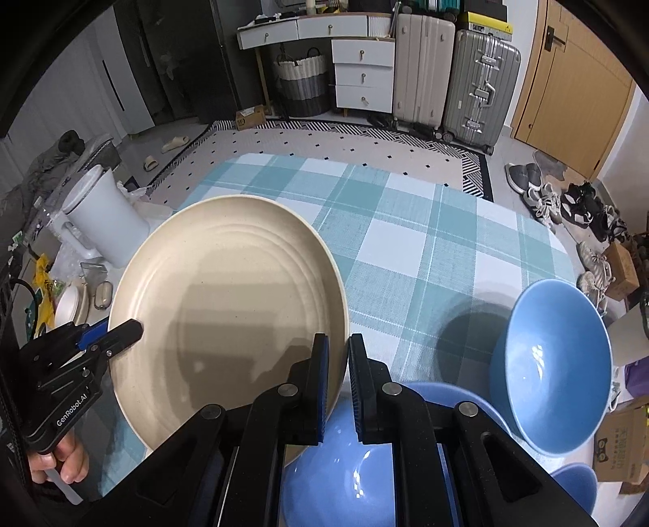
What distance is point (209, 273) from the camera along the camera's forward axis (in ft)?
0.560

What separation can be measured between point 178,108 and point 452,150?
8.288 feet

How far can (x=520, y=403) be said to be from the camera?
20.5 cm

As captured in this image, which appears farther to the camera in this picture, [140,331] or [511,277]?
[511,277]

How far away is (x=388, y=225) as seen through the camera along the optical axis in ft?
1.119

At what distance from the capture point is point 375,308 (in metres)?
0.281

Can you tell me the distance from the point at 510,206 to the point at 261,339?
4.478 feet

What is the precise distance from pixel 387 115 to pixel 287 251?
1643 mm

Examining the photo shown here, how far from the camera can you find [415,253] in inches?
12.41

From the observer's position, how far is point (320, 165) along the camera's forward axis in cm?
42.1

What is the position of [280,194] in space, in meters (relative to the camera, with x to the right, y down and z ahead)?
(-0.094, -0.139, 0.388)

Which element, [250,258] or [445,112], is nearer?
[250,258]

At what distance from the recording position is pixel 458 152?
127.4cm

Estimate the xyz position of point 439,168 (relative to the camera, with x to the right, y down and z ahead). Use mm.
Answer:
(563, -601, 1181)

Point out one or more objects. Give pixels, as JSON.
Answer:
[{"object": "blue bowls", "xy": [556, 365]}]

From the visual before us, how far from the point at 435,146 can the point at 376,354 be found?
1.486 m

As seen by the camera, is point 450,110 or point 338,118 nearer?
point 450,110

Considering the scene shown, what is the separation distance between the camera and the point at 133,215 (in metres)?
0.442
